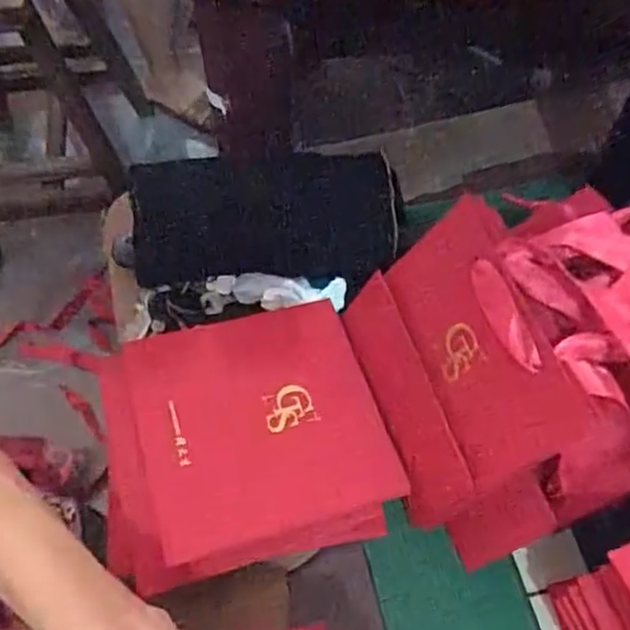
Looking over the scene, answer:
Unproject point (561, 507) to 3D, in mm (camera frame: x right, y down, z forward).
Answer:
(129, 101, 337)

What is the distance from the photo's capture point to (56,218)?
40.24 inches

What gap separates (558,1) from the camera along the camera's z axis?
0.456 metres

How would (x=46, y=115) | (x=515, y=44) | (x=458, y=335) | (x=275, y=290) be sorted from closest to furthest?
(x=458, y=335) → (x=275, y=290) → (x=515, y=44) → (x=46, y=115)

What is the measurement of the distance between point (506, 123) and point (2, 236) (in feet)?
2.804

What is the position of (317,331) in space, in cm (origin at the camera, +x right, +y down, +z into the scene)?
(0.2, 1.1, 41.7)

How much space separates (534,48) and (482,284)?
26.4cm

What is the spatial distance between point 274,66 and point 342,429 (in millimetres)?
321

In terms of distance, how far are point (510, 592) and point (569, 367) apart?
0.145m

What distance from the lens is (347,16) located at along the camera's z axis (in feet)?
1.524

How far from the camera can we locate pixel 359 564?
1.241 feet

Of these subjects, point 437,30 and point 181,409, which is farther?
point 437,30

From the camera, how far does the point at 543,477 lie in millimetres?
340

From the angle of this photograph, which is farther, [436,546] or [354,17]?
[354,17]

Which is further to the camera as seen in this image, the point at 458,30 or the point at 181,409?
the point at 458,30

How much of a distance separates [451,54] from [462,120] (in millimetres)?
76

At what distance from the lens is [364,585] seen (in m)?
0.377

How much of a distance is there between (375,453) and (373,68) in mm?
317

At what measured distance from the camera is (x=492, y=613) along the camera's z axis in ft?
1.195

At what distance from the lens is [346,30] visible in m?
0.481

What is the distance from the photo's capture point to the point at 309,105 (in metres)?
0.587

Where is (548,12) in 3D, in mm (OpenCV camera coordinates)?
(169, -219, 465)

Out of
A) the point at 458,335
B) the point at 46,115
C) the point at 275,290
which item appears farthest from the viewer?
the point at 46,115
